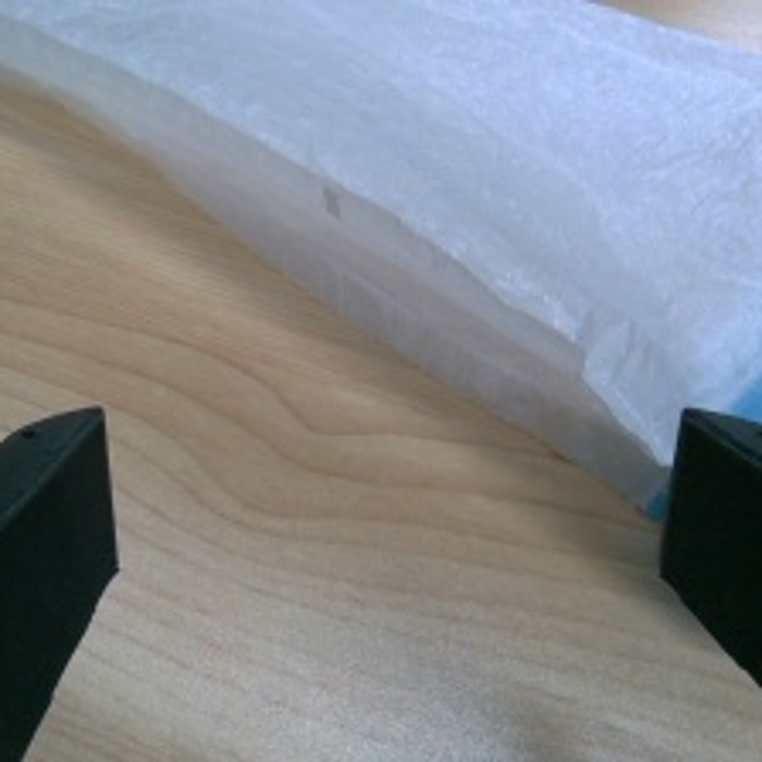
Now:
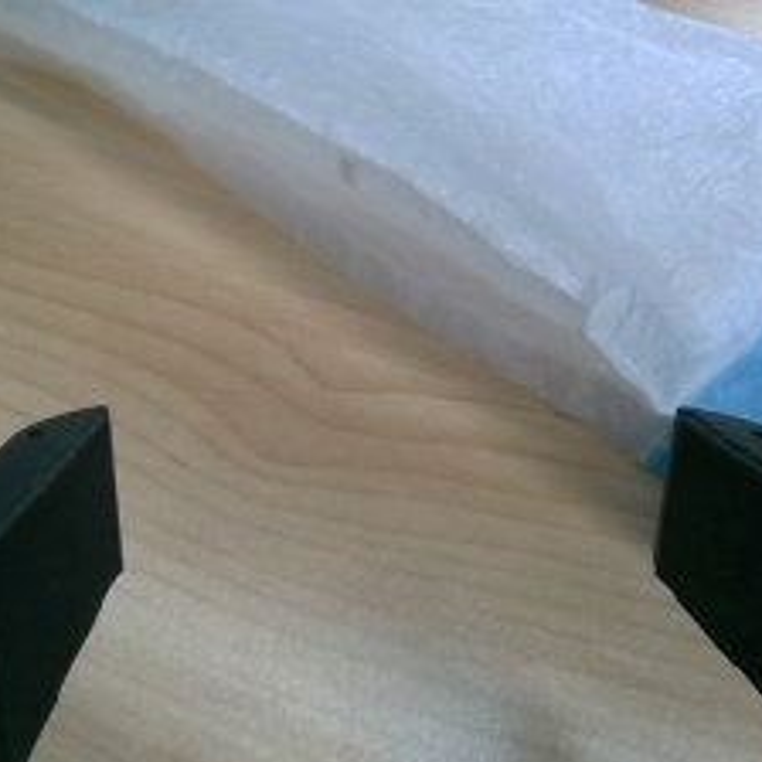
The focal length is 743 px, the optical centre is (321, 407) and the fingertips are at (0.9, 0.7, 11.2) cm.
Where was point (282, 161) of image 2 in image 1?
[265, 191]
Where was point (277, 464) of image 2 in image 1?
[261, 514]
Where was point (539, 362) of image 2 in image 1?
[535, 400]
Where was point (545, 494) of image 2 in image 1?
[542, 543]
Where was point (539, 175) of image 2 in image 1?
[531, 200]
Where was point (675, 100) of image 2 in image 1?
[670, 116]
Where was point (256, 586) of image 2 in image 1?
[239, 648]
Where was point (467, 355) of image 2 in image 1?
[460, 393]
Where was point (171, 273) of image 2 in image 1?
[152, 309]
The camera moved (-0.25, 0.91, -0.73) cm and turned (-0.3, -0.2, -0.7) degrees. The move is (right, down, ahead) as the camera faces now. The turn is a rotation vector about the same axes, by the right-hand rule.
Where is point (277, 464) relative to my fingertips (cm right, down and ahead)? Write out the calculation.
Same point in image 1: (261, 514)
Lens distortion: small
Without the rotation = (261, 514) rotated by (0.3, 0.2, 0.7) degrees = (262, 509)
Parallax in y = 509 - 464 = 45 px
Pixels from centre = 509 - 407 = 102 px
Depth = (focal length × move down - pixels from centre × move ahead) / parallax = (743 × 0.91 - 102 × (-0.73)) / 45 = (676.13 - (-74.46)) / 45 = 750.59 / 45 = 16.7 cm
Right of the camera = (x - centre x) × depth / focal length = (277 - 321) × 16.7 / 743 = -1.0 cm
Down from the camera = (y - centre y) × depth / focal length = (464 - 407) × 16.7 / 743 = 1.3 cm
From the fingertips = (right, down, depth) - fingertips = (-1.0, 1.3, 16.7) - (0.9, 0.7, 11.2) = (-1.9, 0.6, 5.5) cm
Is that point where the fingertips would close? no
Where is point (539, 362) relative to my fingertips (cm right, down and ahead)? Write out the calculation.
Same point in image 1: (535, 400)
Lens distortion: small
Without the rotation = (535, 400) rotated by (0.3, 0.2, 0.7) degrees = (538, 399)
Parallax in y = 399 - 362 = 37 px
Pixels from centre = 399 - 407 = -8 px
Depth = (focal length × move down - pixels from centre × move ahead) / parallax = (743 × 0.91 - (-8) × (-0.73)) / 37 = (676.13 - 5.84) / 37 = 670.29 / 37 = 18.1 cm
Right of the camera = (x - centre x) × depth / focal length = (539 - 321) × 18.1 / 743 = 5.3 cm
Down from the camera = (y - centre y) × depth / focal length = (362 - 407) × 18.1 / 743 = -1.1 cm
From the fingertips = (right, down, depth) - fingertips = (5.3, -1.1, 18.1) - (0.9, 0.7, 11.2) = (4.4, -1.8, 6.9) cm
Is that point where the fingertips would close? no
